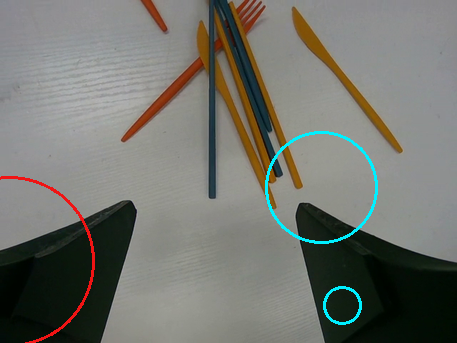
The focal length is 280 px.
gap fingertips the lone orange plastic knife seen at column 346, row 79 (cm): 21.9
